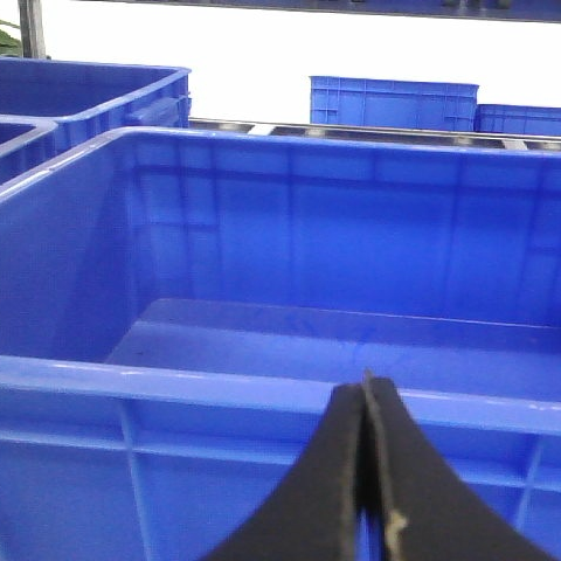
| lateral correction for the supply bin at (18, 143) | left 252 mm |
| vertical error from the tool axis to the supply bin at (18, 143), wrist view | up 6 mm |
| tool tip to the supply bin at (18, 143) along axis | 333 mm |
